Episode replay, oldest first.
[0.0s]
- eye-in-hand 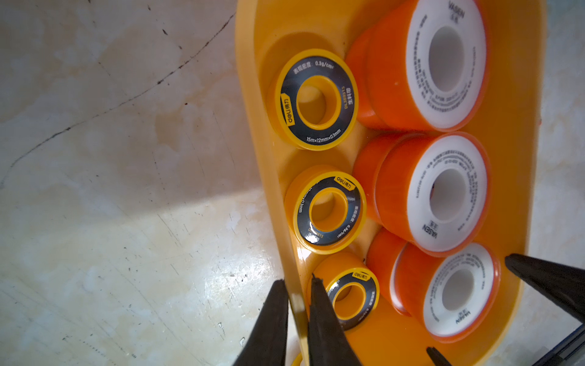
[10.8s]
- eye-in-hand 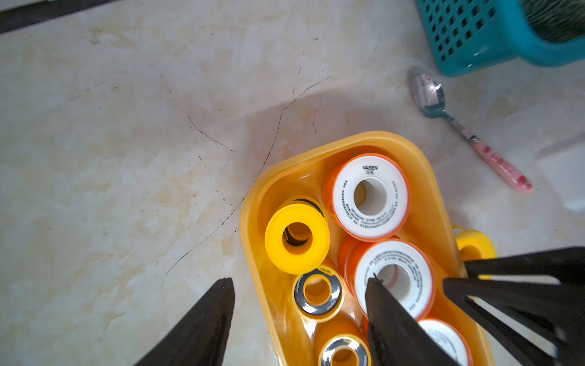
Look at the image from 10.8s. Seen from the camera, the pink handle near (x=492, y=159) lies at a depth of 223 mm.
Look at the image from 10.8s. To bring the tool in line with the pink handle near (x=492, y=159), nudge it right.
